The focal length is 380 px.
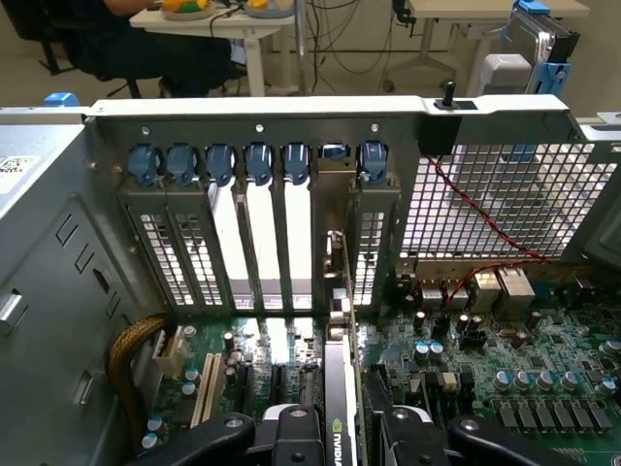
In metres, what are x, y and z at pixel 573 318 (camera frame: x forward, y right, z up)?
(0.268, 0.187, -0.058)

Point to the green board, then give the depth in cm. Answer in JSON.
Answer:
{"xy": [505, 379], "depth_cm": 22.9}

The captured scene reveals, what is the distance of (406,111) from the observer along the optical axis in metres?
0.17

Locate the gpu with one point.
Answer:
(338,388)

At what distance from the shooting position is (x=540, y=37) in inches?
12.59

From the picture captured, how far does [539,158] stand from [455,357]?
0.432 ft

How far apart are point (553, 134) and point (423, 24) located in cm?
306.5

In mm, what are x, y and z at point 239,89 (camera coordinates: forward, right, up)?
(2595, -482, 1008)

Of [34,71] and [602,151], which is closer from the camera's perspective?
[602,151]

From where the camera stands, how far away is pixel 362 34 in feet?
9.76

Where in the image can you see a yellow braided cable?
[131, 354]

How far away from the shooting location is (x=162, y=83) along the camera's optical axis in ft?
6.24

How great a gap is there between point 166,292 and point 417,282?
17.4 cm

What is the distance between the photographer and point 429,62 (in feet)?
8.88

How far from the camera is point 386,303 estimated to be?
28.0 cm

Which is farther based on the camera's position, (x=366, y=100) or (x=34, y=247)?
(x=366, y=100)

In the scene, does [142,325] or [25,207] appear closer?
[25,207]

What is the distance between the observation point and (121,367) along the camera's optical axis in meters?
0.19

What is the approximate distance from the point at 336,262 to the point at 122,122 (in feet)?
0.44

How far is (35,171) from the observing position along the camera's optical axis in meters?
0.15
